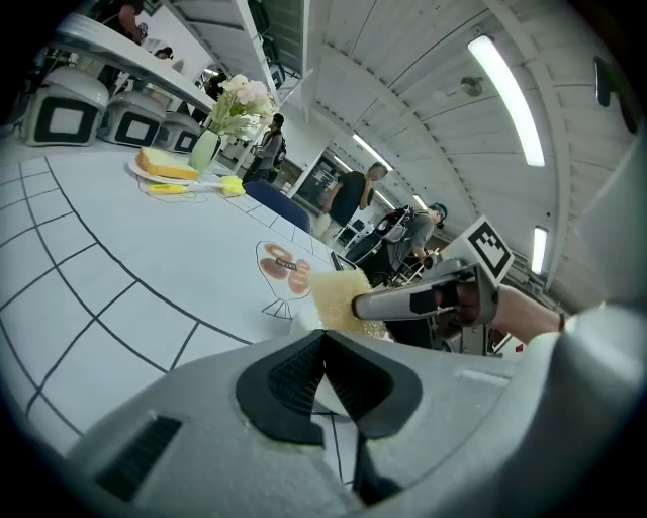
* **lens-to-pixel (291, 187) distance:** 442 cm.
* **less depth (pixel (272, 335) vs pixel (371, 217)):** Pixel (272, 335).
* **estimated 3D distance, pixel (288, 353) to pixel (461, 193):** 375 cm.
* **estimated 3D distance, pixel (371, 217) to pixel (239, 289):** 466 cm.
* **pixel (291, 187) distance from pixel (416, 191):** 372 cm.
